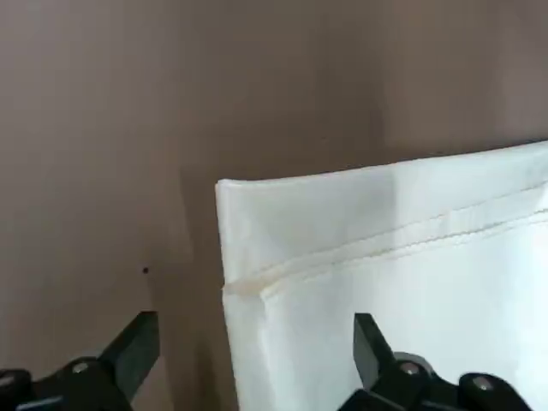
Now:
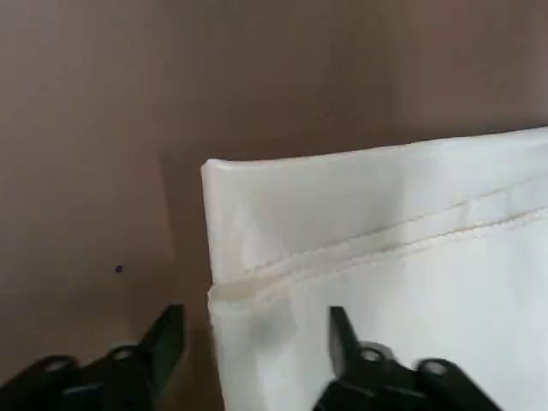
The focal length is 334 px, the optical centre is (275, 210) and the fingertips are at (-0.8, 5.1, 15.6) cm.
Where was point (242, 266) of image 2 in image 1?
[249, 268]
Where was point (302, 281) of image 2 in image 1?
[303, 279]
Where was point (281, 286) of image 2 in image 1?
[284, 284]
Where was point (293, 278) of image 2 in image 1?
[294, 278]
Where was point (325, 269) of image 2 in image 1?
[321, 271]
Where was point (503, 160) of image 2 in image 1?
[479, 176]
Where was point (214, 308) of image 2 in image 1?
[227, 301]
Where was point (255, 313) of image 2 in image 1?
[261, 307]
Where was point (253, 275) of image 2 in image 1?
[258, 275]
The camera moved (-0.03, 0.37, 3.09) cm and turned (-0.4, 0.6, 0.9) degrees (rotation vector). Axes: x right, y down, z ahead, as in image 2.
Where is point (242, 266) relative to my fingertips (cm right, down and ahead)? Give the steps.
In image 1: (249, 268)
Lens distortion: small
With the camera's turn undone = (249, 268) rotated by (0.4, -0.6, -0.9) degrees = (246, 266)
Disparity in x = 246 - 242 = 4 px, too small to triangulate
Depth by eye ≈ 17.0 cm
Right of the camera = (x - centre x) × depth / focal length = (242 - 275) × 17.0 / 334 = -1.7 cm
Down from the camera = (y - centre y) × depth / focal length = (266 - 210) × 17.0 / 334 = 2.9 cm
Offset = (right, down, depth) - fingertips = (-1.7, 2.9, 17.0) - (-0.8, 5.1, 15.6) = (-0.9, -2.2, 1.4) cm
Between the fingers? no
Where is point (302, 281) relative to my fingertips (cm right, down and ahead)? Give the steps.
In image 1: (303, 279)
Lens distortion: small
With the camera's turn undone = (303, 279) rotated by (0.4, -0.6, -0.9) degrees = (301, 276)
Disparity in y = 276 - 281 = -5 px, too small to triangulate
Depth by eye ≈ 17.8 cm
Right of the camera = (x - centre x) × depth / focal length = (302 - 275) × 17.8 / 334 = 1.4 cm
Down from the camera = (y - centre y) × depth / focal length = (281 - 210) × 17.8 / 334 = 3.8 cm
Offset = (right, down, depth) - fingertips = (1.4, 3.8, 17.8) - (-0.8, 5.1, 15.6) = (2.2, -1.3, 2.2) cm
Between the fingers? no
